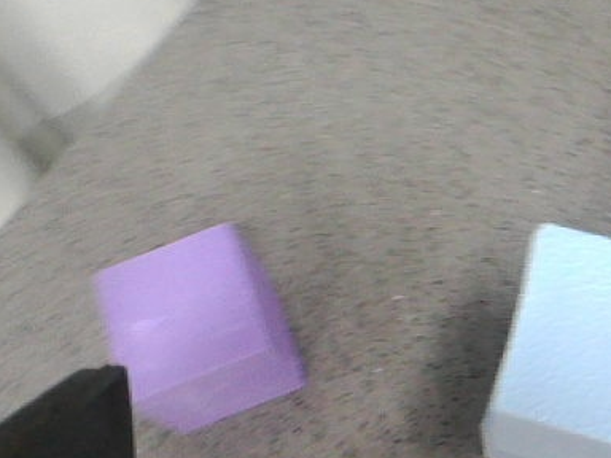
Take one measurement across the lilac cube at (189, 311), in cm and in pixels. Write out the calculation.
True size ≈ 7.8 cm
Edge pixels: (164, 247), (229, 414)
Apparent size = √((229 − 164)² + (414 − 247)²) = 179 px
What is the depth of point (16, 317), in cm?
38.0
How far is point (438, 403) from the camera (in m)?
0.334
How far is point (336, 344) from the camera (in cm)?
35.2
